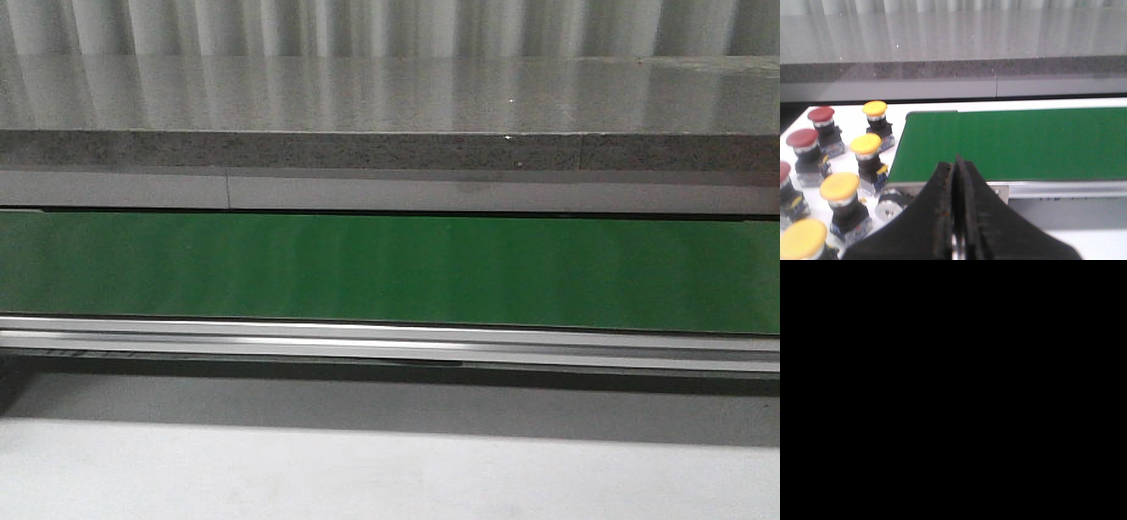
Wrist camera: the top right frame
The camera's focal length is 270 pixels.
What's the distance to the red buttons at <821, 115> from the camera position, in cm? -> The red buttons at <821, 115> sits about 40.0 centimeters away.
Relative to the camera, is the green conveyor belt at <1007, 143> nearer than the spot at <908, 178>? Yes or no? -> No
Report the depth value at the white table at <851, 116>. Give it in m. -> The camera is 0.549 meters from the white table at <851, 116>.
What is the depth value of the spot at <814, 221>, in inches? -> 9.4 inches, roughly.
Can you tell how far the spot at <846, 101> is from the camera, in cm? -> It's about 59.8 centimeters away.
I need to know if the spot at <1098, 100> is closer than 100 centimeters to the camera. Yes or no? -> Yes
